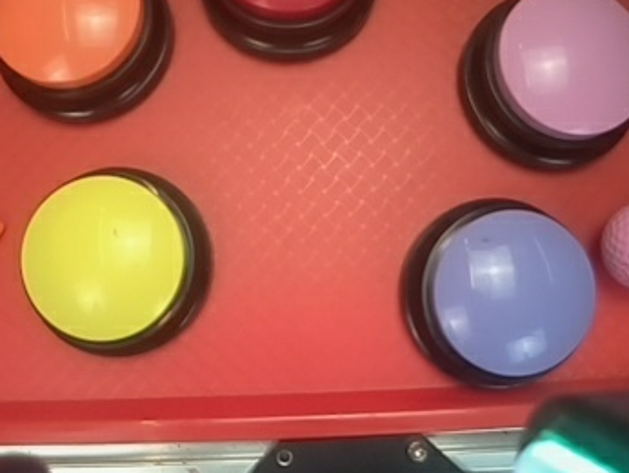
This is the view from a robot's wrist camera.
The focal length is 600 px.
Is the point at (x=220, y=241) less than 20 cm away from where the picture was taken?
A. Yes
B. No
B. No
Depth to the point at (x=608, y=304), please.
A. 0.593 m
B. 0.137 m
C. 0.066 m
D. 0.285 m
D. 0.285 m
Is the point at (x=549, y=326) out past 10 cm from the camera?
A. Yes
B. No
A. Yes
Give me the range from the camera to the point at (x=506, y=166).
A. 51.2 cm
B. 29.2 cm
B. 29.2 cm
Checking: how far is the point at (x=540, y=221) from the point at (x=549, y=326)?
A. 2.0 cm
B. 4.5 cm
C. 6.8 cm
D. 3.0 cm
B. 4.5 cm
